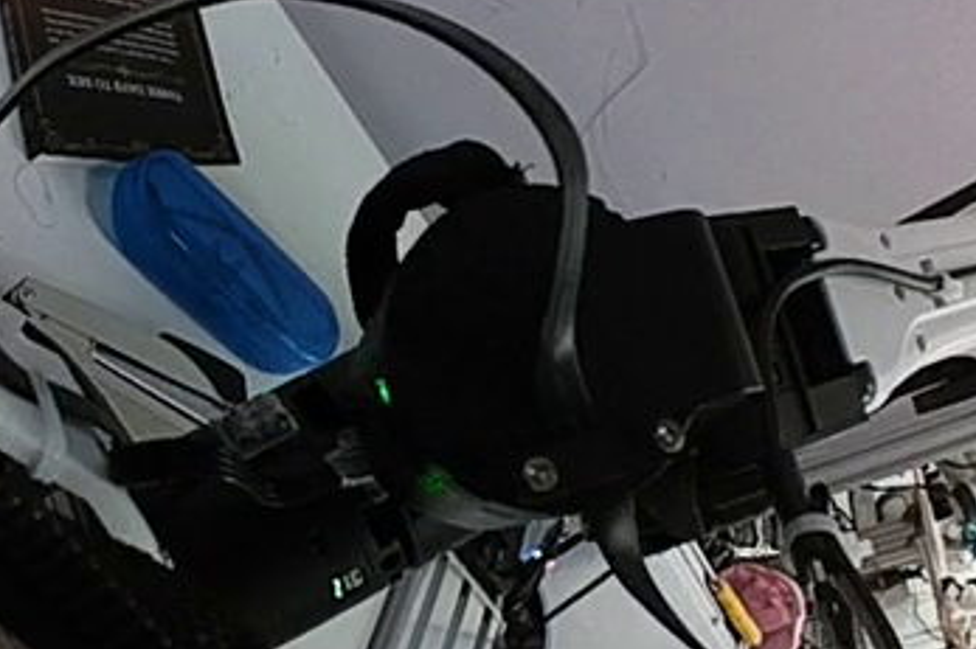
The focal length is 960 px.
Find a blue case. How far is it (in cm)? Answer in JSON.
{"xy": [215, 257], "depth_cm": 50.6}
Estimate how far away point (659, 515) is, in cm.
22.6
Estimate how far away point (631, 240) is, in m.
0.166
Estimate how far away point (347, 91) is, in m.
0.769
